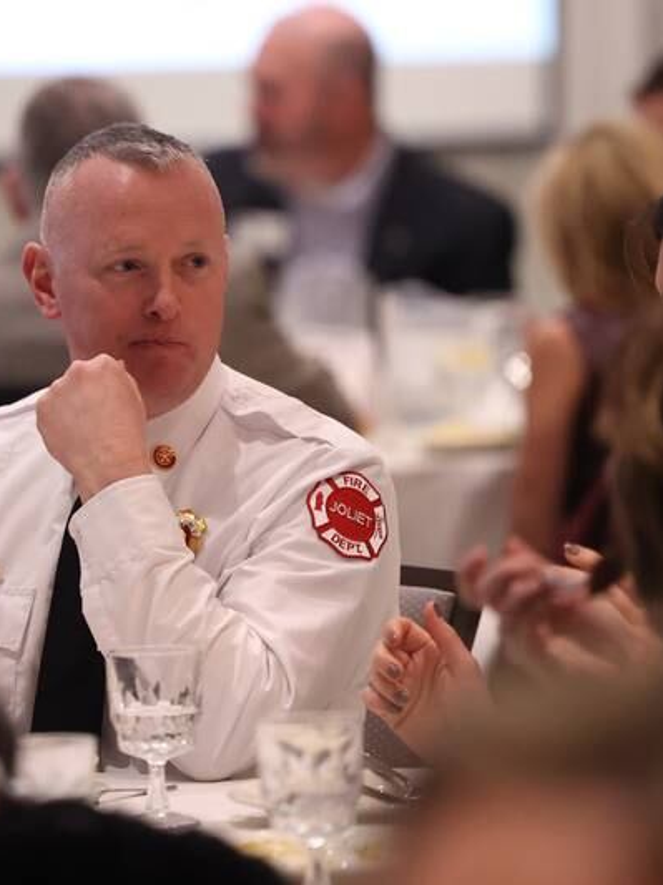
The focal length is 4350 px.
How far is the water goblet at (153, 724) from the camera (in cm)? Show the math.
Opposite edges: (160, 645), (160, 826)
Physical size ≈ 18.3 cm
Apparent size = 826 - 645 = 181 px
Distance = focal length * physical size / apparent size = 4350 * 18.3 / 181 = 439.8 cm
